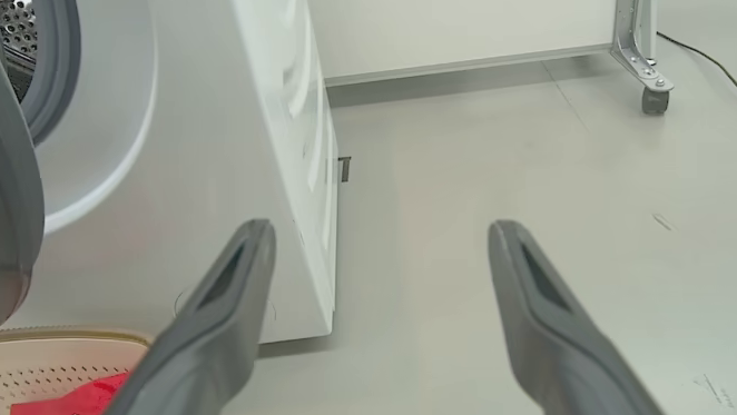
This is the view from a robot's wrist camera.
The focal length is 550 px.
how far past the point at x=321, y=18 is the point at x=612, y=61, depth-wise
Answer in a sentence.

The distance from the camera to the point at x=612, y=61 exceeds that to the point at x=321, y=18 by 16.2 centimeters.

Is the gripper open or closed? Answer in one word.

Open

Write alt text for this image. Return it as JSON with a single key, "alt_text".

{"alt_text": "Two grey gripper fingers above a pale floor, beside a white front-loading washing machine and a basket holding something red."}

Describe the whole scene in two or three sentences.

A white front-loading machine with its round door ajar stands on the left, with a beige perforated basket holding red fabric in front of it. Two grey gripper fingers reach in from the bottom of the view over a smooth, pale floor. In the background there is a white panel and a metal stand on a caster, with a dark cable on the floor nearby.

the depth at the washing machine seen at x=226, y=66? Answer in a sentence.

From the look of it, the washing machine seen at x=226, y=66 is 42.7 centimeters from the camera.

